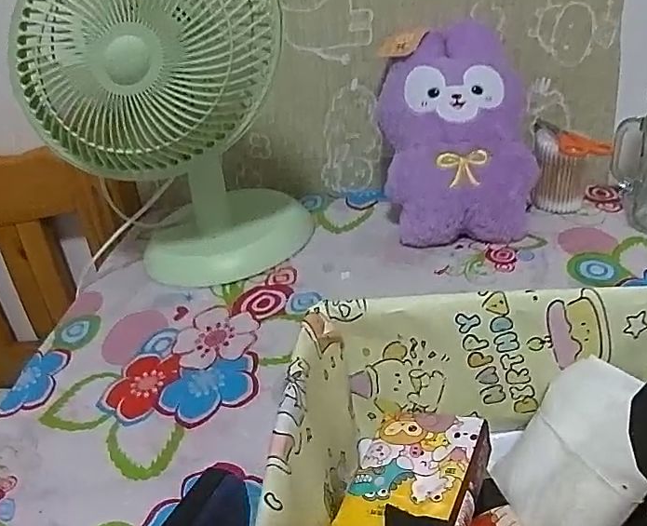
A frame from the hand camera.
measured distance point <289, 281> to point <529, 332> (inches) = 10.5
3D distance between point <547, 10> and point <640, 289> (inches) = 15.6
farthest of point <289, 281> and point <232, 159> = point <232, 159>
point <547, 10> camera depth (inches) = 20.4
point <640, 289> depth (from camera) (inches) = 9.7
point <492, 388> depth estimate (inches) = 10.8
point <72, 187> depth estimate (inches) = 25.2
